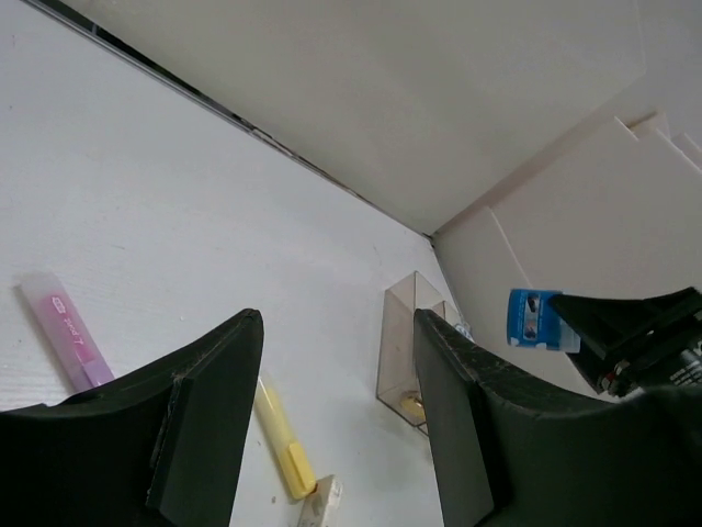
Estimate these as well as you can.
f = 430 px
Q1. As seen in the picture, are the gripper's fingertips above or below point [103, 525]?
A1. above

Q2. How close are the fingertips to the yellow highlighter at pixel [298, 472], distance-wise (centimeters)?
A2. 27.3 cm

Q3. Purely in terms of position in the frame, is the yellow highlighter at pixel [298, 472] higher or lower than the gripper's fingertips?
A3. lower

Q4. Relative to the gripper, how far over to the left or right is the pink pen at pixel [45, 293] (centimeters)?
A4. left 20.8 cm

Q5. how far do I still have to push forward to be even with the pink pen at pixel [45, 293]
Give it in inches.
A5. 3.6 in

